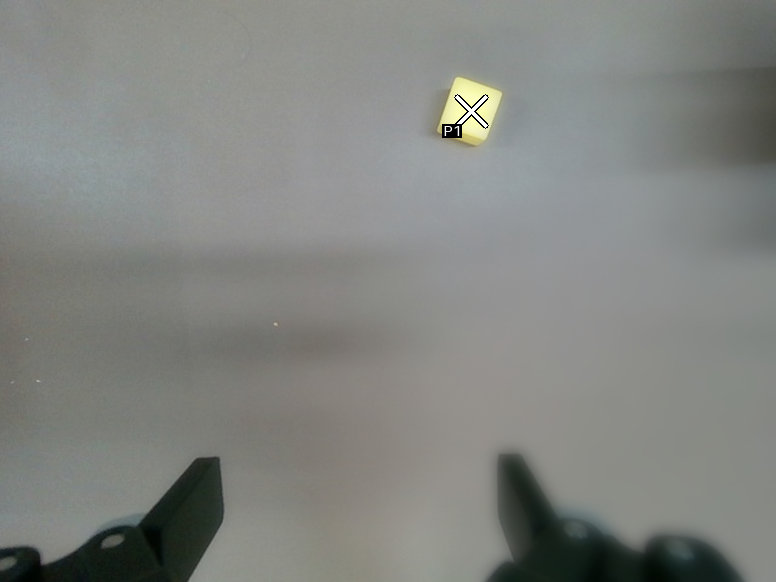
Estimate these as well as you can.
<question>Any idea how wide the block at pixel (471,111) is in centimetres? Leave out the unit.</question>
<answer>5.0</answer>
